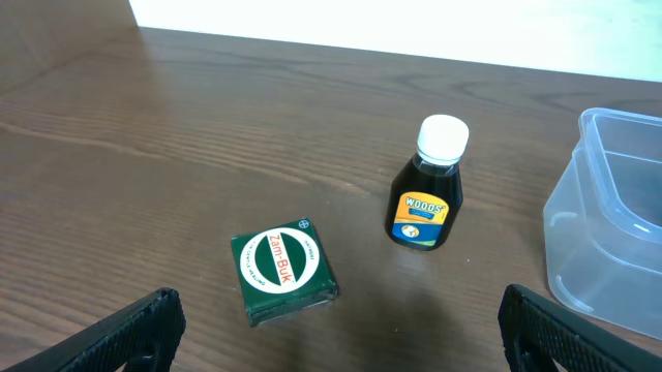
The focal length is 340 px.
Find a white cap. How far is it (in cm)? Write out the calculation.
Pixel: (445, 130)
Opposite edges: (418, 140), (467, 140)
Size in pixels = 467 - 418 = 49 px
True size: about 3.0 cm
Distance from the camera = focal length * true size / size in pixels = 340 * 3.0 / 49 = 20.8 cm
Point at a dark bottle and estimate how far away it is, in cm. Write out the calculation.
Pixel: (426, 187)
Opposite edges: (400, 171), (461, 192)
Size in pixels = sqrt((461 - 400)^2 + (192 - 171)^2) = 65 px
True size: about 4.6 cm
Distance from the camera = focal length * true size / size in pixels = 340 * 4.6 / 65 = 24.1 cm
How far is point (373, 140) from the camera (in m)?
0.39
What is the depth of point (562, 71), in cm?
53.6
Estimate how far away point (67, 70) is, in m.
0.51
